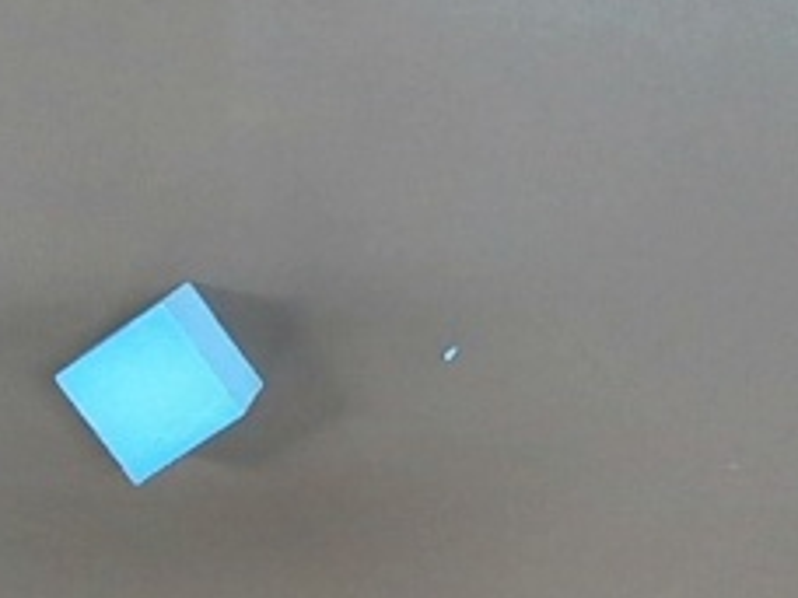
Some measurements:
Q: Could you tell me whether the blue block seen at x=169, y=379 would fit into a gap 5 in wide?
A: Yep
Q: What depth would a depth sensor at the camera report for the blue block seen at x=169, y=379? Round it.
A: 23 in
